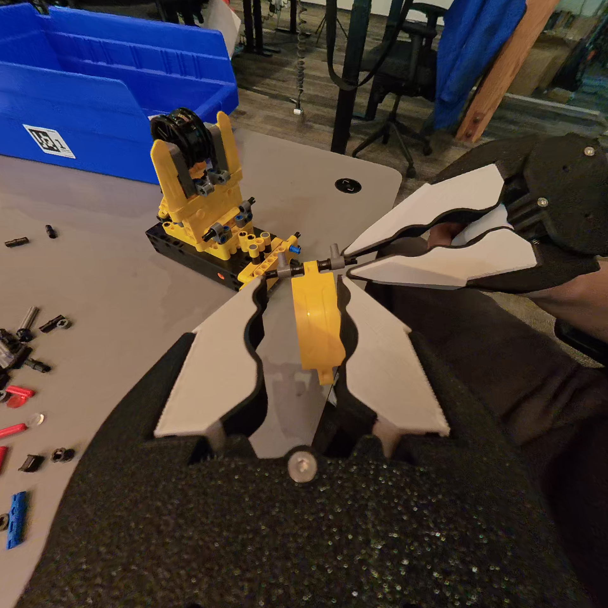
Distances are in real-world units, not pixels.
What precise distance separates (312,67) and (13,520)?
3940 millimetres

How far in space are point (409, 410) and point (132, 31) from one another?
552 millimetres

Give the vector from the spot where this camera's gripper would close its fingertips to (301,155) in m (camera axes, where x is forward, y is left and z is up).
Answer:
(0.219, 0.003, 0.202)

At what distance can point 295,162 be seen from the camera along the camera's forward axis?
358 millimetres

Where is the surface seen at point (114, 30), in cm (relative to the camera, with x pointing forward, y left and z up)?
(34.9, 26.0, 37.5)

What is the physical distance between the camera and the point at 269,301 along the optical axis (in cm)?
22.4

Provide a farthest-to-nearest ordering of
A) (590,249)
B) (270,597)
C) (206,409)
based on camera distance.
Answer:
(590,249)
(206,409)
(270,597)

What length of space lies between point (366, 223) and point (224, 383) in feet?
0.876

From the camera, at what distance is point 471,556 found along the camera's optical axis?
0.041 m

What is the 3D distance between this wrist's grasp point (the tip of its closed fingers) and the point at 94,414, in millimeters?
161

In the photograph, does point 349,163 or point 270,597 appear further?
point 349,163

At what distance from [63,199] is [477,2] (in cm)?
177.0

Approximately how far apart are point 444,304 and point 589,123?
12.720 ft

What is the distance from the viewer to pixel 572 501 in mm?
184

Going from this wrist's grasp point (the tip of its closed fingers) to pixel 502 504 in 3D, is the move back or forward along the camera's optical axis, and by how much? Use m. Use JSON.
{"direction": "back", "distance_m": 0.103}

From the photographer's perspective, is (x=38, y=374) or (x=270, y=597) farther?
(x=38, y=374)

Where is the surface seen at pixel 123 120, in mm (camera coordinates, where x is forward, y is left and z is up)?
(243, 171, 175)

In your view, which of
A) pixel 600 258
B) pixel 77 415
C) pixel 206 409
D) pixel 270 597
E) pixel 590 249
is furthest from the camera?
pixel 600 258

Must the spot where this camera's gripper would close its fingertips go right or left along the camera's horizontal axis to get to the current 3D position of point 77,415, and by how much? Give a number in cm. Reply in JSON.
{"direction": "left", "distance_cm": 14.6}

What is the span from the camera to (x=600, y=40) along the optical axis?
10.159 ft

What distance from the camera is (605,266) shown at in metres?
0.205

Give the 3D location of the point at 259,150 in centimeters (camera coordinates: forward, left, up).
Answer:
(37.2, 6.5, 22.3)

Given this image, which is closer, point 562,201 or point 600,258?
point 562,201

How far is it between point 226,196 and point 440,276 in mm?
163

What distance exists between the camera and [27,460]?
144mm

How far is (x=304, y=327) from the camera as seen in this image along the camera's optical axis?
0.137 metres

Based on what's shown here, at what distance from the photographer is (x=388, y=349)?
0.086 meters
